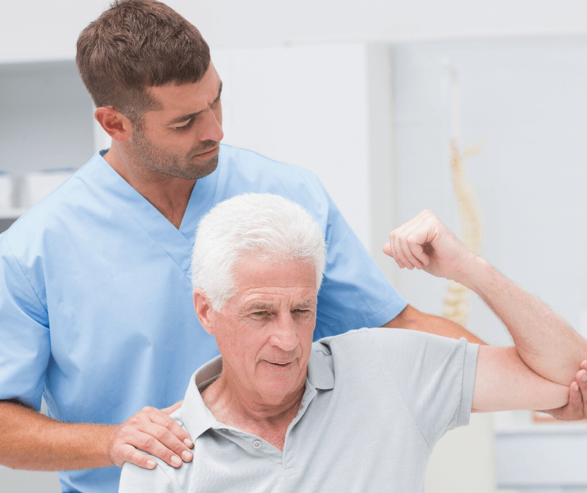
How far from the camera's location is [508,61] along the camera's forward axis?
5043 mm

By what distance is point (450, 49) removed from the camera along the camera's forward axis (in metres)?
4.82

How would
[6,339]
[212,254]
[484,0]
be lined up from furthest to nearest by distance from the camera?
[484,0] → [6,339] → [212,254]

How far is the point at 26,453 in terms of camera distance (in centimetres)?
246

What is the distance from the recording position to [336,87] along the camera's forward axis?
4.20 meters

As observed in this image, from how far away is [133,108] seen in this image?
246 cm

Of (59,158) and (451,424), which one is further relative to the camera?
(59,158)

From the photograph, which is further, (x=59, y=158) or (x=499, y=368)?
(x=59, y=158)

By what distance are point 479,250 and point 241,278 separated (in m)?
2.88

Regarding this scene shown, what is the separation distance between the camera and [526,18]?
4.65m

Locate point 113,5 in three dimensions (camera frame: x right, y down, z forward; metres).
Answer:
(-0.34, -0.45, 2.56)

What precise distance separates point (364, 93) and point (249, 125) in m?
0.38

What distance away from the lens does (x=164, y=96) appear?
7.87 ft

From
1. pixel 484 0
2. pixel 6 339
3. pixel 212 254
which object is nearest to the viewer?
pixel 212 254

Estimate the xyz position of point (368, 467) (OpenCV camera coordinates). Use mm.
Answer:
(120, 353, 2189)

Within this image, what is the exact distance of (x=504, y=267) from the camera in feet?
16.8

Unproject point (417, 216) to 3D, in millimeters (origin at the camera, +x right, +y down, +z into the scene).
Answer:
(214, -51, 2353)

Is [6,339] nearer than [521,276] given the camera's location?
Yes

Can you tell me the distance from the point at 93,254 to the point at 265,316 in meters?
0.64

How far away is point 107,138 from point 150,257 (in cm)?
165

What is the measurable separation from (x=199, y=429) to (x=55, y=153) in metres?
3.05

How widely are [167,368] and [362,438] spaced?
566 mm

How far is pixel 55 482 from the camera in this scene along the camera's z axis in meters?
5.17
